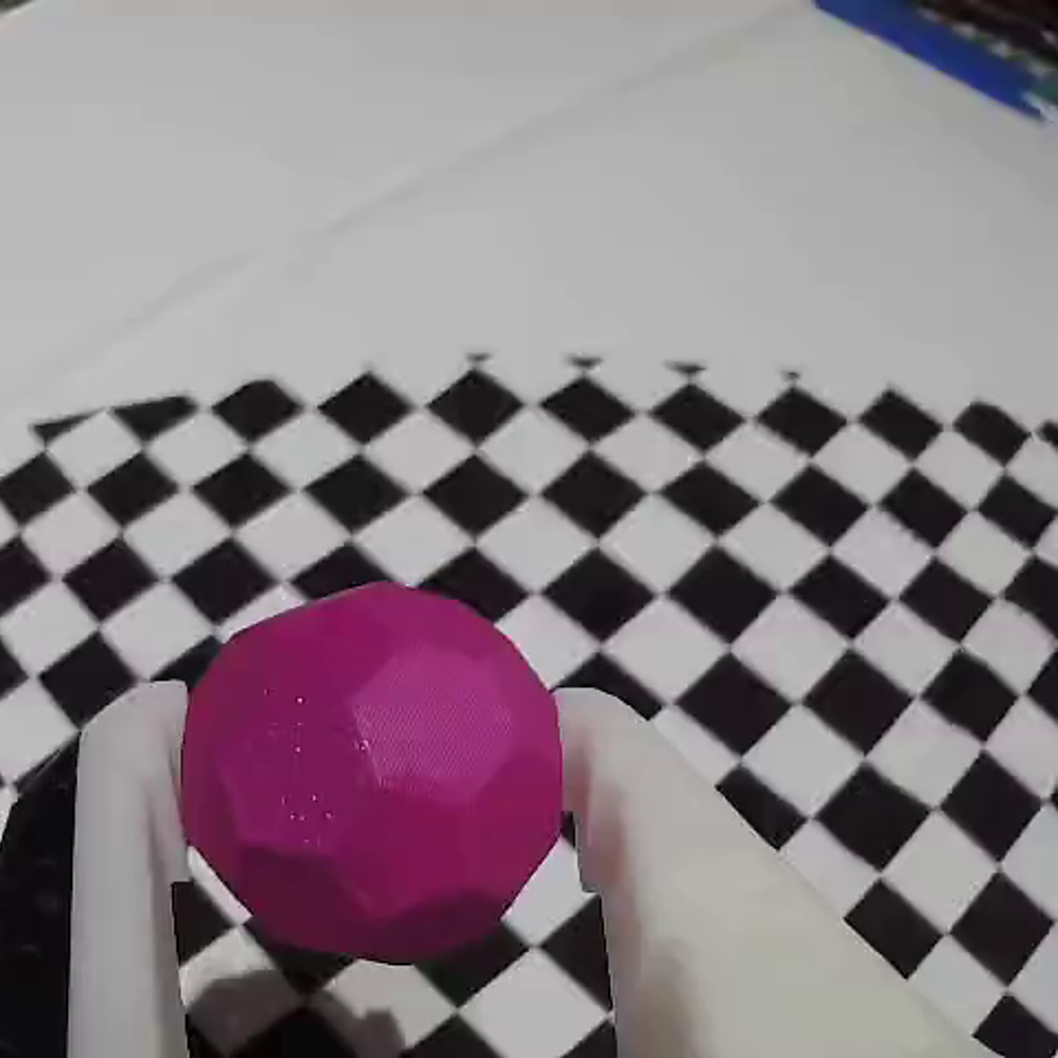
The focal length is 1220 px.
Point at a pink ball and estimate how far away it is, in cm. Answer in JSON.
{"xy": [375, 759], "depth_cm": 9.8}
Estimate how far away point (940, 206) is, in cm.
36.4
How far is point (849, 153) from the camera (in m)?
0.38
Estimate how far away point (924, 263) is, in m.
0.34
